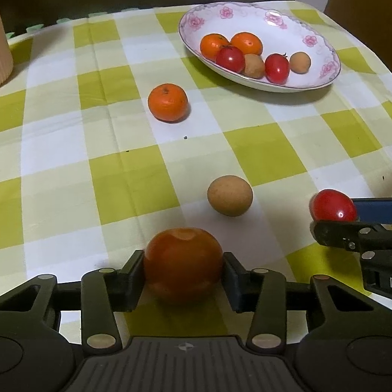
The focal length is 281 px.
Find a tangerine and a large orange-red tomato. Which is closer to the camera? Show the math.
Tangerine: at (168, 102), depth ≈ 21.1 cm
Large orange-red tomato: at (183, 265), depth ≈ 12.3 cm
Compare the depths: 12.3 < 21.1
Closer to the camera: large orange-red tomato
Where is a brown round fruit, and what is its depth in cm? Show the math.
Pixel: (229, 195)
Edge pixels: (209, 185), (250, 205)
Span in the image = √((250 - 209)² + (205 - 185)²) = 46 px
Real span ≈ 3.0 cm
Distance = focal length × real span / span in the image = 281 × 3.0 / 46 = 18.3 cm
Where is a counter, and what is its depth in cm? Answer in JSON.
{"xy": [44, 173], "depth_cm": 19.2}
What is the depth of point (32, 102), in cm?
22.9
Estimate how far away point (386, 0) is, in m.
0.50
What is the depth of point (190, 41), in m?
0.25
